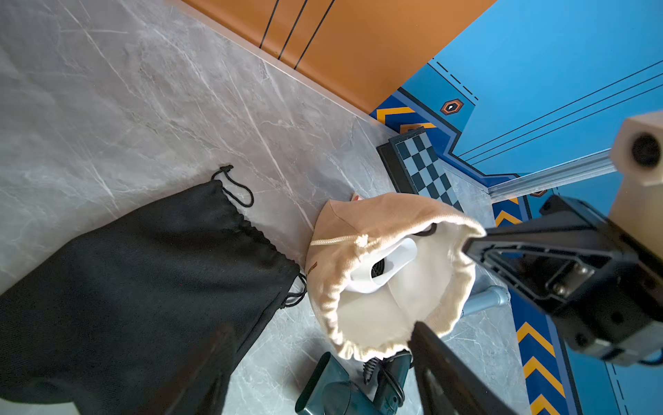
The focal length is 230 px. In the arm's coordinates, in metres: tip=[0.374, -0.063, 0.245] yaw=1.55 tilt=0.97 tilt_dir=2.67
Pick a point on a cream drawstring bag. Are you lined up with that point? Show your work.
Cream drawstring bag: at (436, 277)
Where the gripper would land if lowered vertically: (223, 312)
Error right in the picture ≈ 0.171 m
Error up in the picture ≈ 0.033 m
Picture right, in the arm's axes = (cos(yaw), sin(yaw)) = (cos(1.55), sin(1.55)) = (0.021, 1.000)
Picture up, in the arm's axes = (-sin(yaw), cos(yaw)) = (-1.000, 0.021)
Move = error right * picture right + error up * picture up = 0.171 * (0.021, 1.000) + 0.033 * (-1.000, 0.021) = (-0.029, 0.172) m
Target = tip + move = (0.374, -0.063) + (-0.029, 0.172) = (0.345, 0.109) m
Length of the move = sqrt((-0.029)^2 + 0.172^2) = 0.174 m
Lined up (within 0.02 m)? 0.174 >= 0.02, so no
